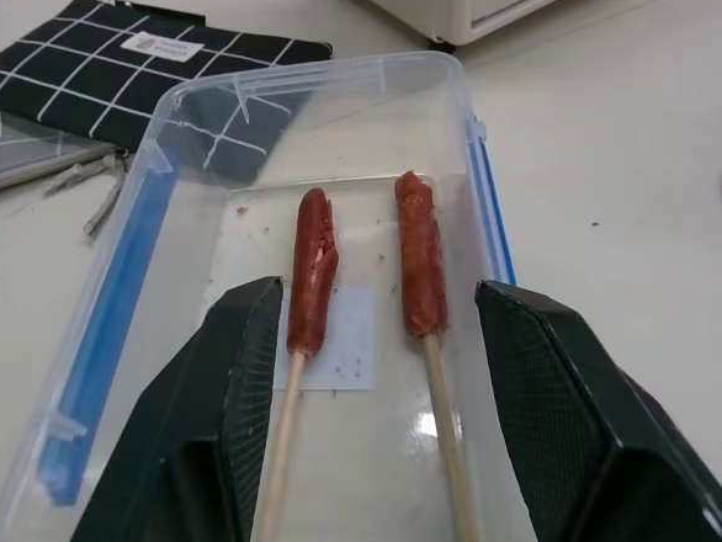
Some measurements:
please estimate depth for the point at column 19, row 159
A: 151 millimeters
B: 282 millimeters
B

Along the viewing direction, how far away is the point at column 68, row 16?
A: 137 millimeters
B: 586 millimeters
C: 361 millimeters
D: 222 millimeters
C

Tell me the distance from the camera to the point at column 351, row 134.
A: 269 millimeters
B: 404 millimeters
A

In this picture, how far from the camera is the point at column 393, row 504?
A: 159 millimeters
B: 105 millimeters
A

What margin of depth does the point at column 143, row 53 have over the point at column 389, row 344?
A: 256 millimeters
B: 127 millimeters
B

